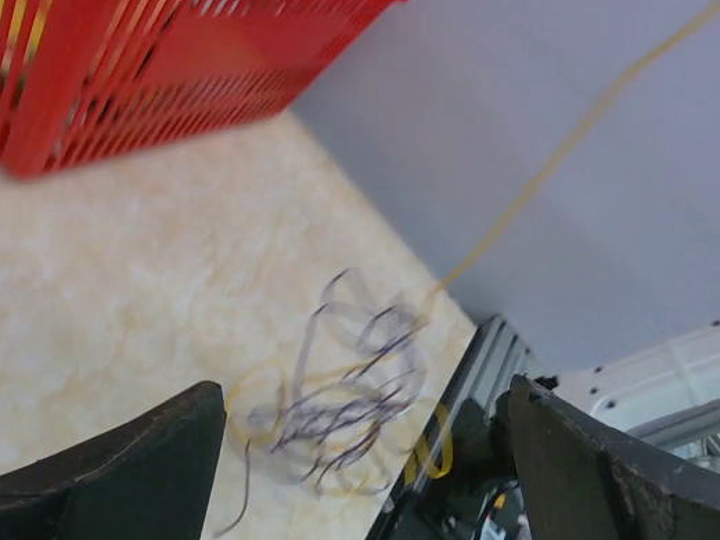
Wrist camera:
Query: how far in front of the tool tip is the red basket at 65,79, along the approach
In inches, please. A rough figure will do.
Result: The red basket at 65,79: 10 in.
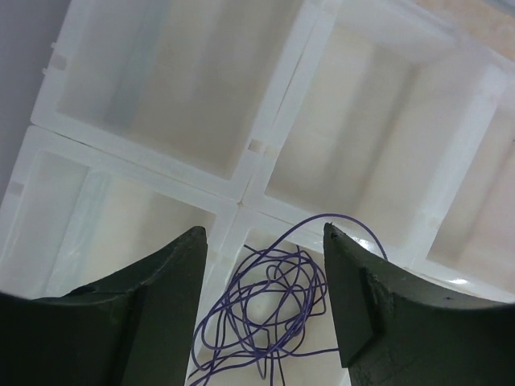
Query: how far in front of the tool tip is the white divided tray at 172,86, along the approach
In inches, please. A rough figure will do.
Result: The white divided tray at 172,86: 5 in.
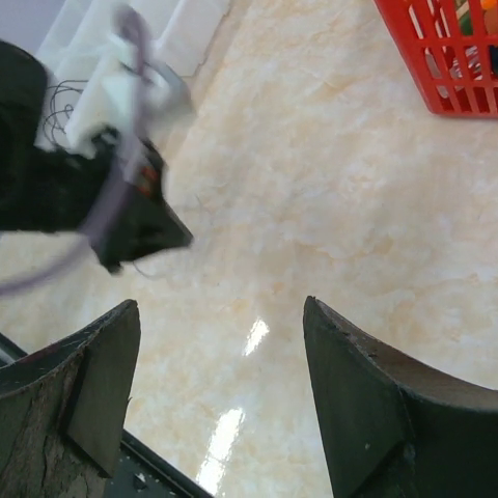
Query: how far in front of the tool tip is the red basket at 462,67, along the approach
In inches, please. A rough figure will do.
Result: The red basket at 462,67: 9 in.
